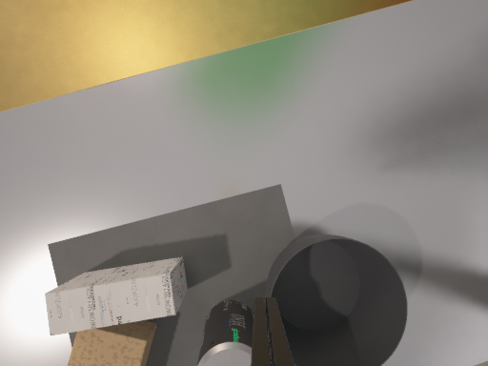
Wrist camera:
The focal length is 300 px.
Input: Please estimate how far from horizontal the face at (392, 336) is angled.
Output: Around 89 degrees
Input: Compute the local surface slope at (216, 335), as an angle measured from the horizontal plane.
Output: Around 90 degrees
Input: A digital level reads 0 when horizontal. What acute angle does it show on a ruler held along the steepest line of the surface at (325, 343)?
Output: Around 78 degrees
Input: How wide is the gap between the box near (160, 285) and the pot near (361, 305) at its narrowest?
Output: Around 9.5 cm
